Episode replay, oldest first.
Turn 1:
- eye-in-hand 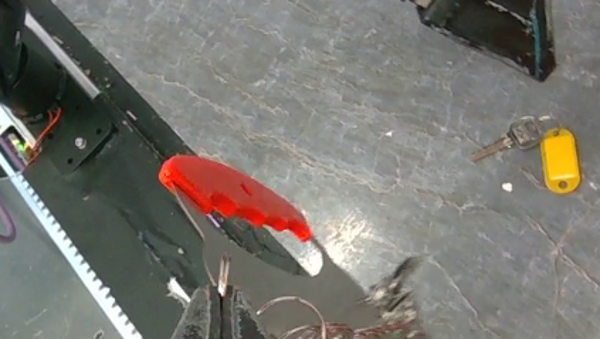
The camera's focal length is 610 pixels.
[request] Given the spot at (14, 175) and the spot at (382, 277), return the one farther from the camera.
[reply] The spot at (14, 175).
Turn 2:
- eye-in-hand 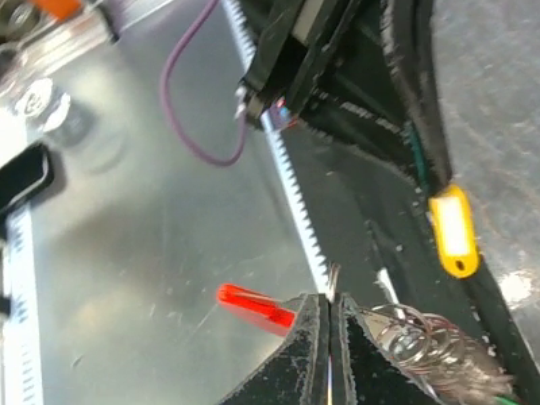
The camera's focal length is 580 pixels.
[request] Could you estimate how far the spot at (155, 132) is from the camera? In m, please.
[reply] Roughly 0.75 m.
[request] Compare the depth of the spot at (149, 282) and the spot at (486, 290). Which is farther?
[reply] The spot at (149, 282).
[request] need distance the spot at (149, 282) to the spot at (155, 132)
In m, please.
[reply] Roughly 0.20 m.
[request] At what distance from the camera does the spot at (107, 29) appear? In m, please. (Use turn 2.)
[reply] Roughly 0.87 m.
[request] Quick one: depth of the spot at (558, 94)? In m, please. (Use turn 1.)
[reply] Roughly 0.48 m.
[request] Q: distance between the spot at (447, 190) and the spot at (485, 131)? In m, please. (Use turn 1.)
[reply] Roughly 0.05 m.
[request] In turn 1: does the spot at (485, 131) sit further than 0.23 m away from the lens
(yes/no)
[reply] Yes.
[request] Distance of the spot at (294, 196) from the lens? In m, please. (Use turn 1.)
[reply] Roughly 0.51 m.
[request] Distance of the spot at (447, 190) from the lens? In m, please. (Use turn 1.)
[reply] Roughly 0.48 m.
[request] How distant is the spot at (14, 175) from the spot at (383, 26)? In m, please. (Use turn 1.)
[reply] Roughly 0.38 m.
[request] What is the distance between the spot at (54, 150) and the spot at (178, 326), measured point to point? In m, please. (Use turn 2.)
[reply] Roughly 0.35 m.
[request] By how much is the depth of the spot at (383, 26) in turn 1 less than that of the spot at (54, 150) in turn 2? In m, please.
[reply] 0.28 m.
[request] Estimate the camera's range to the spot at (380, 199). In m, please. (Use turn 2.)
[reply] Roughly 0.57 m.
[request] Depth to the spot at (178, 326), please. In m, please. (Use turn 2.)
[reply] Roughly 0.61 m.
